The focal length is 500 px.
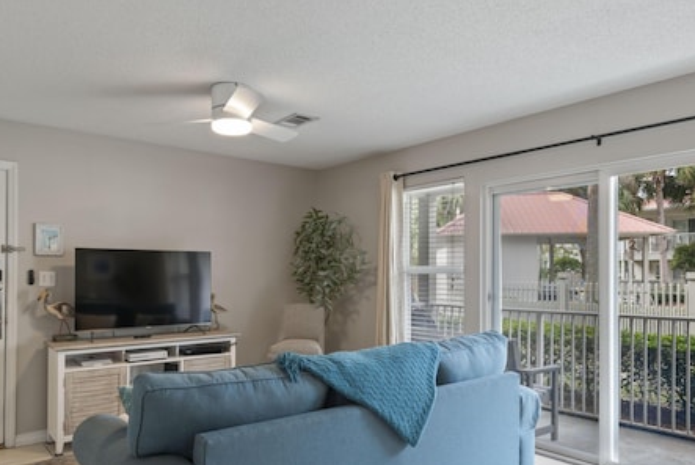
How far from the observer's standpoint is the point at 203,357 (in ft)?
13.7

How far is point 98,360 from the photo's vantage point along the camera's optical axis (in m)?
3.73

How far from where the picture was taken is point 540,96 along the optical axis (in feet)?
11.5

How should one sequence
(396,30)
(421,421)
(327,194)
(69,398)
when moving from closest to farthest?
(421,421) < (396,30) < (69,398) < (327,194)

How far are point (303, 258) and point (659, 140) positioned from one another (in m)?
3.17

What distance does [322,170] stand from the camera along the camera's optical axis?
576cm

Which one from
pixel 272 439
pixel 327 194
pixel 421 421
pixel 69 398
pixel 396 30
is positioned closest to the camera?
pixel 272 439

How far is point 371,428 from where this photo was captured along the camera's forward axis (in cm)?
197

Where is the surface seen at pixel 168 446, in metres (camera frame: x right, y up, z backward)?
(-0.60, -0.72, -1.60)

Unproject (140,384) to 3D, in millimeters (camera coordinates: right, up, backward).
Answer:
(-694, -507, -1601)

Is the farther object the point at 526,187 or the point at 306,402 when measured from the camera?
the point at 526,187

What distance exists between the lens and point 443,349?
2463 mm

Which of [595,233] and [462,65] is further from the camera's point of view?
[595,233]

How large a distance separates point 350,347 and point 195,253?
191 cm

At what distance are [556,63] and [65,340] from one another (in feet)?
12.7

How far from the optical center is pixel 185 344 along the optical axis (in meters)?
4.19

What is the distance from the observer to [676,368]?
338cm

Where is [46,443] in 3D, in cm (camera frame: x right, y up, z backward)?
(-233, -163, -362)

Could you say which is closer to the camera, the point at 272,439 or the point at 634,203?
the point at 272,439

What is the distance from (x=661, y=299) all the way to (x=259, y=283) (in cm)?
345

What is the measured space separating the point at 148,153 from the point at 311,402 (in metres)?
3.36

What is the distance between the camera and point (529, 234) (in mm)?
4009

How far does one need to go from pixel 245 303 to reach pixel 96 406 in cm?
179
